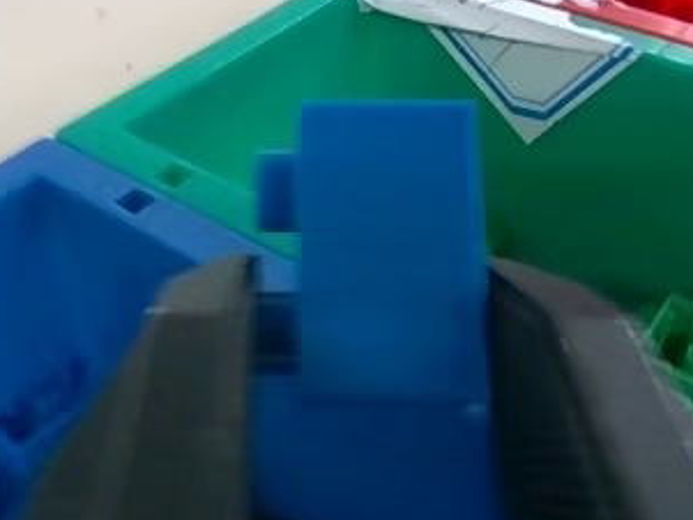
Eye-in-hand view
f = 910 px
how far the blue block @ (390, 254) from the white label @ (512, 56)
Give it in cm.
15.4cm
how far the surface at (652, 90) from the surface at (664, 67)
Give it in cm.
0.6cm
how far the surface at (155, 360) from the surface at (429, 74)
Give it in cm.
18.6cm
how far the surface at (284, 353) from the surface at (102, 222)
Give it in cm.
8.9cm
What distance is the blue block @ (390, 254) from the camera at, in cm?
9.4cm
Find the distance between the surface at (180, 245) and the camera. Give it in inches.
6.4in
